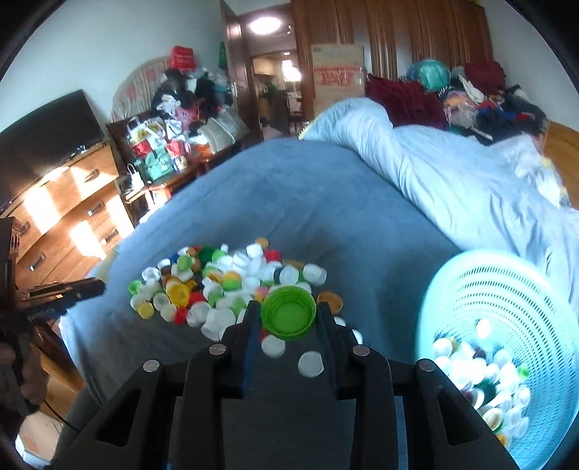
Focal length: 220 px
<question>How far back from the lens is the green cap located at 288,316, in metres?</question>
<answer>0.113 m</answer>
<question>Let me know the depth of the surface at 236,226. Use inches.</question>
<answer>21.0 in</answer>
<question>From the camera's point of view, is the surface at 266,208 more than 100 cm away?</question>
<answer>no</answer>
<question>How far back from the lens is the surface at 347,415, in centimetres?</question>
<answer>20.3 cm</answer>
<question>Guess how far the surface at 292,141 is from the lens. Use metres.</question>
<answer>1.199 m</answer>
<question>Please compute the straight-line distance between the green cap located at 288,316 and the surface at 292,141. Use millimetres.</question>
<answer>1281 mm</answer>
